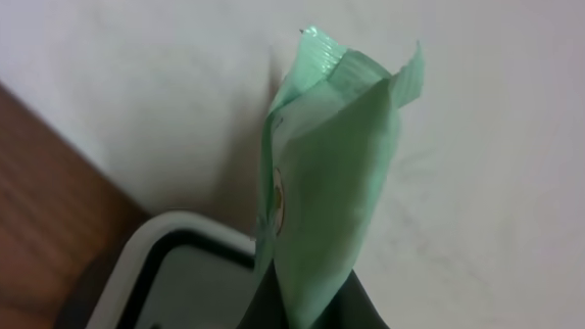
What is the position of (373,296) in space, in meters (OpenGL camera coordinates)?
(0.057, -0.093, -0.232)

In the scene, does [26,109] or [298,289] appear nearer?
[298,289]

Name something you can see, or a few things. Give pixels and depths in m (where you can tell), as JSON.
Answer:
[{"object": "thin pale green plastic sachet", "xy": [326, 174]}, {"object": "pale wall", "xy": [509, 133], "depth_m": 0.147}]

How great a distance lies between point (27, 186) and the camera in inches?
7.37

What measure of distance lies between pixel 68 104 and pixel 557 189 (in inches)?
10.69

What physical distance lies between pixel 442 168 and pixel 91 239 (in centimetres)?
20.3

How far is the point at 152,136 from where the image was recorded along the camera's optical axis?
200 millimetres

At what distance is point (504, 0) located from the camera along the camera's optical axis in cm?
12.1

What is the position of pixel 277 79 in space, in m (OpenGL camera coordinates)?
(-0.007, 0.042, -0.163)

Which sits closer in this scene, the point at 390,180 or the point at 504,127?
the point at 504,127

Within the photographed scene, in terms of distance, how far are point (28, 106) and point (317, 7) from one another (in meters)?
0.188

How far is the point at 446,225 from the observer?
0.183m

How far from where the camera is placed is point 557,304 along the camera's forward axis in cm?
19.6

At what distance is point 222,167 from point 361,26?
11.2cm

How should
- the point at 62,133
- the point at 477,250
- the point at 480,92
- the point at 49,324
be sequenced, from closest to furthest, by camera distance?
the point at 480,92, the point at 49,324, the point at 477,250, the point at 62,133

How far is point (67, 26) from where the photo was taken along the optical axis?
17.4 cm

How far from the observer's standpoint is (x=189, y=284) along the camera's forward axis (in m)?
0.140

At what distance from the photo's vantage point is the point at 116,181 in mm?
226
